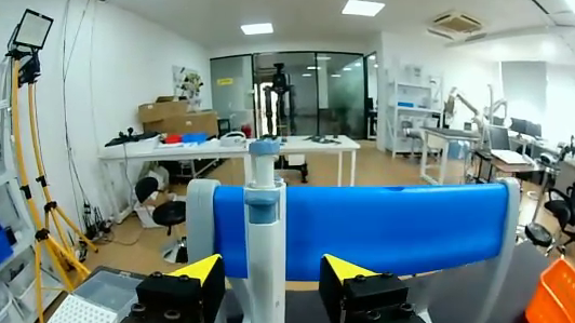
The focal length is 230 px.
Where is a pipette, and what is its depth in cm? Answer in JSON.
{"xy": [265, 227], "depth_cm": 12.3}
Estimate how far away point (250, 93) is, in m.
5.537
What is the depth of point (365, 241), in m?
0.146
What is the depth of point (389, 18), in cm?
294.8
